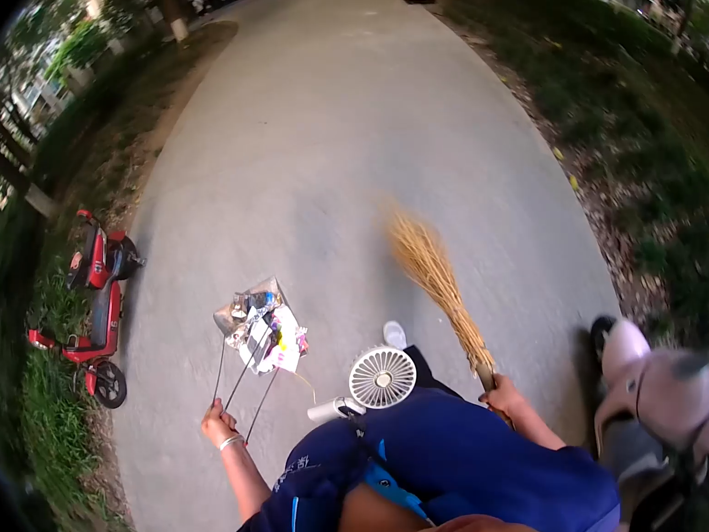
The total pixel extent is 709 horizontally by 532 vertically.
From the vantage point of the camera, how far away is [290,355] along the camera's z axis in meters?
0.888

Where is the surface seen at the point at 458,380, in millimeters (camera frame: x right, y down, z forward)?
(497, 559, 1225)

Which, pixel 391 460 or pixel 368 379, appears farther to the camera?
pixel 368 379

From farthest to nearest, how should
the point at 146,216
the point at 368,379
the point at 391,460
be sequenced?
the point at 146,216
the point at 368,379
the point at 391,460

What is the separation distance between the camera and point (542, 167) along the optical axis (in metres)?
1.462

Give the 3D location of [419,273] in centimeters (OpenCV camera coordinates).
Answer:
(22.5, 2.5, 97.3)

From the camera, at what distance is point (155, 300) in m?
1.744

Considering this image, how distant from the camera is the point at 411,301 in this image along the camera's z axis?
1329 millimetres

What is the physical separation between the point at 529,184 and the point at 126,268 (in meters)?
2.904

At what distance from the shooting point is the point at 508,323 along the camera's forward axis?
1.265 metres

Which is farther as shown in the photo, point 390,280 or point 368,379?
point 390,280

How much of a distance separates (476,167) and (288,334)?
1.484 meters

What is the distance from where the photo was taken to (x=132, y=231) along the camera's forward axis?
2.111 meters

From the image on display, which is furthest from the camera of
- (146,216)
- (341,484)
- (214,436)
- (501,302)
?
(146,216)

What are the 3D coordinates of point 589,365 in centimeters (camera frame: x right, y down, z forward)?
(124.4, 53.8, 105.4)

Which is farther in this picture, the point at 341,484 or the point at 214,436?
the point at 214,436

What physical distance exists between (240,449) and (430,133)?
2.054 metres

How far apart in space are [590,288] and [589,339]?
0.955ft

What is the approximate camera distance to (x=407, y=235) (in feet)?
3.512

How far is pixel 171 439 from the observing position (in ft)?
3.998

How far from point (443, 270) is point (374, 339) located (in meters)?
0.631

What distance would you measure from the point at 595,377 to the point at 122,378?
119.12 inches

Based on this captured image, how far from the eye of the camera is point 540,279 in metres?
1.272
